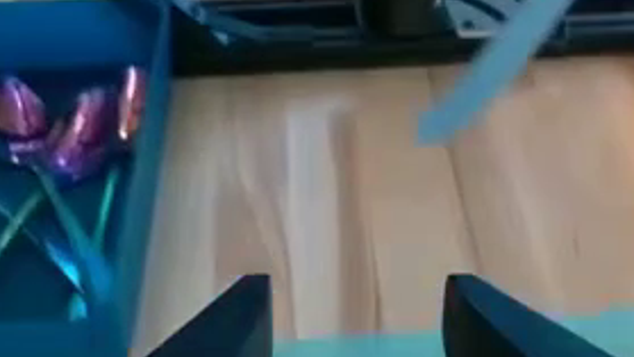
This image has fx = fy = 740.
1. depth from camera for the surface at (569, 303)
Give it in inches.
About 14.6 in from the camera.
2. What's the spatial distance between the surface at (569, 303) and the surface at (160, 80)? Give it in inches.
Around 10.2 in.
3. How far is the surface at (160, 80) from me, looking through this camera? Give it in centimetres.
Around 43.7 cm.
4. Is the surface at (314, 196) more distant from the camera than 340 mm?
Yes.
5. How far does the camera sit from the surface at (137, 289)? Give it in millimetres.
The camera is 367 mm from the surface at (137, 289).
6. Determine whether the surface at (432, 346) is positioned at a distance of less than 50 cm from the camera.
Yes.
